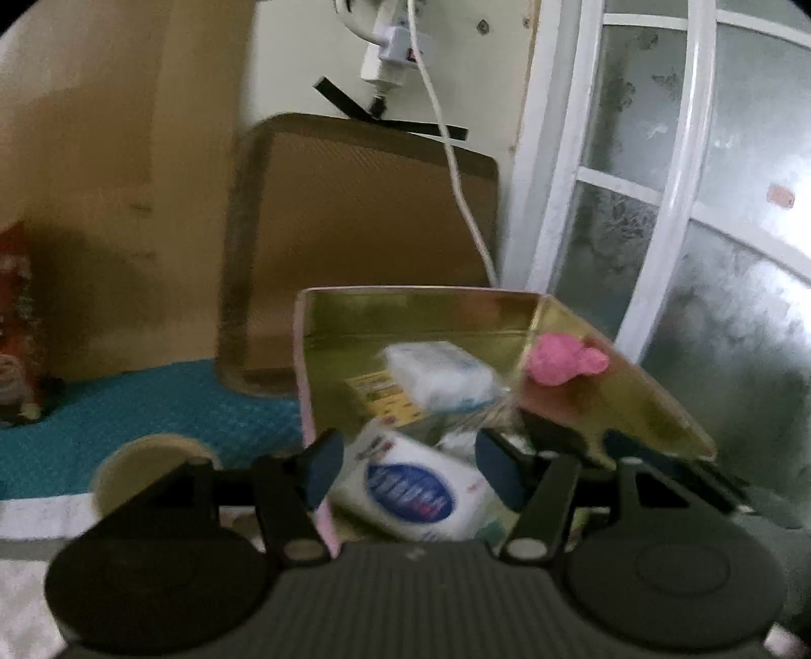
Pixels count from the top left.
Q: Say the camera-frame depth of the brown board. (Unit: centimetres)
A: 40.4
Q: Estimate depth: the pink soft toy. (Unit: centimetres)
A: 36.3
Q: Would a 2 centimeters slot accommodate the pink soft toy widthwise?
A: No.
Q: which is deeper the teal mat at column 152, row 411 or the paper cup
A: teal mat
